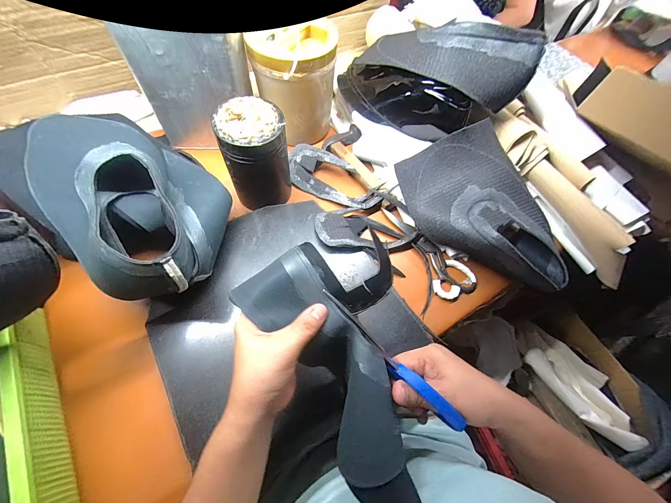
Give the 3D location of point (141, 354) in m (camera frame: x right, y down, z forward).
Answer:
(-0.279, 0.147, 0.405)

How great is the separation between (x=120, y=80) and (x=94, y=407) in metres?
0.534

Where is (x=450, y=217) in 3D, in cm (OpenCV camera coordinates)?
(16.8, -5.0, 41.3)

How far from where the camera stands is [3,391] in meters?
0.253

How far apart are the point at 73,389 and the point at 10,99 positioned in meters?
0.474

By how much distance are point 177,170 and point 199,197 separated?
63mm

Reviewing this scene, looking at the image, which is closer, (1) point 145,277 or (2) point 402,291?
(1) point 145,277

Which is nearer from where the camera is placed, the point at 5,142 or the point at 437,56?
the point at 5,142

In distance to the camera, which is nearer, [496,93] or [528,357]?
[496,93]

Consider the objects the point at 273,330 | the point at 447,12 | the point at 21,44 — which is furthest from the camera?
the point at 447,12

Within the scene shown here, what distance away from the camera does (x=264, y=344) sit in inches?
9.84

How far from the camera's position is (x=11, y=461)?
0.234 metres

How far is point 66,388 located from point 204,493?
24.8cm

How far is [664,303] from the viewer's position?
0.751 m

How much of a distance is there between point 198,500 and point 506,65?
23.77 inches

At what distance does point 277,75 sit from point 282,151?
121mm

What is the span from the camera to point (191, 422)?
0.325 metres

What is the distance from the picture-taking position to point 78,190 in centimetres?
33.2

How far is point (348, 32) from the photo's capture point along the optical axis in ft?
2.083

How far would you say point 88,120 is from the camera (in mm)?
359

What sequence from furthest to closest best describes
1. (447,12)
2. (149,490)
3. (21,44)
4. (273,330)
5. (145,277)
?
(447,12) → (21,44) → (149,490) → (145,277) → (273,330)

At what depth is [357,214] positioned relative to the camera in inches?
19.02

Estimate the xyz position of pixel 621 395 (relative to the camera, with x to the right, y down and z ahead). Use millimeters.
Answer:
(657, 333, 649)
